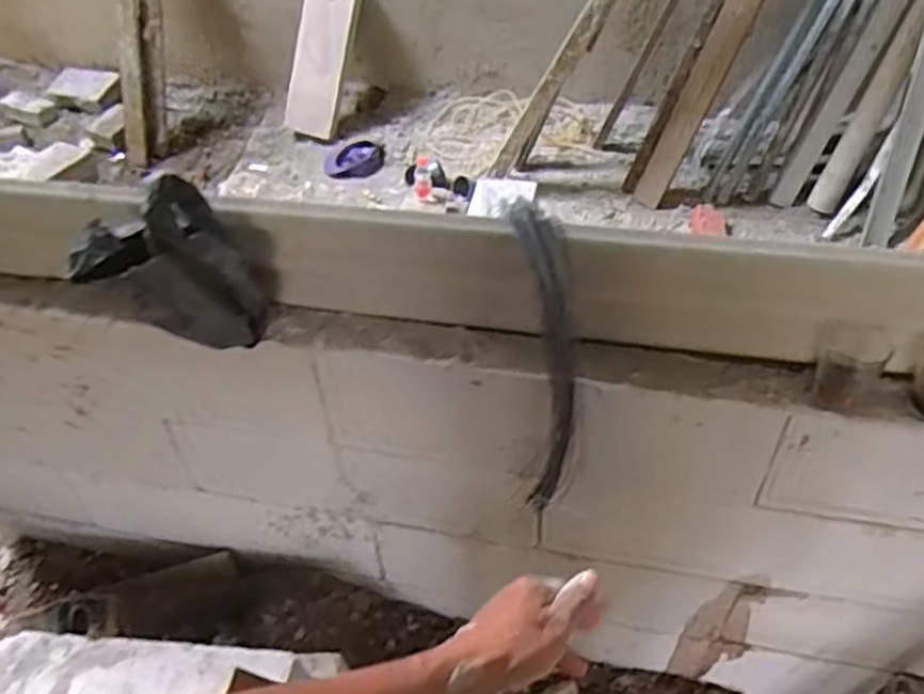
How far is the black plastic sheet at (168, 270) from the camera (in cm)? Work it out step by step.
Edge pixels: (84, 229), (267, 325)
True span: about 24.1 cm
Span in the image = sqrt((267 - 84)^2 + (325 - 229)^2) = 207 px
Focal length: about 740 px
Depth = focal length * true span / span in the image = 740 * 24.1 / 207 = 86.2 cm
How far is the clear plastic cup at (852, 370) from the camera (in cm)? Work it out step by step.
Edge pixels: (845, 320), (845, 411)
True span: about 10.3 cm
Span in the image = 411 - 320 = 91 px
Depth = focal length * true span / span in the image = 740 * 10.3 / 91 = 83.8 cm
